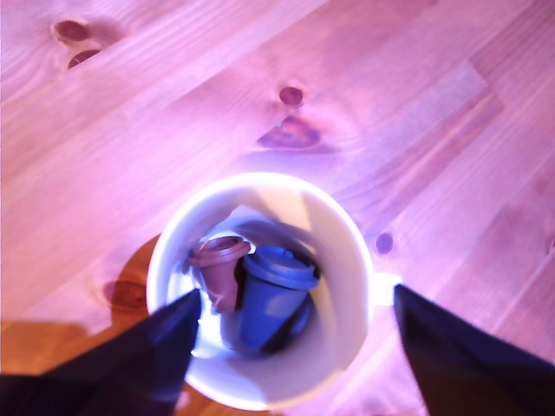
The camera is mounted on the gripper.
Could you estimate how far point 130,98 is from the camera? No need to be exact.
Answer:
about 22 cm
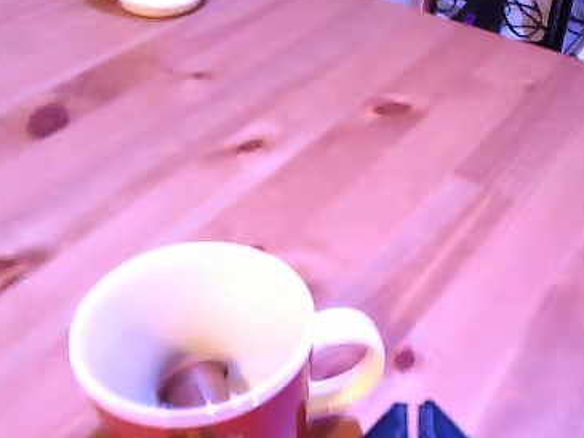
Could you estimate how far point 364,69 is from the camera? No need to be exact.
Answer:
about 56 cm
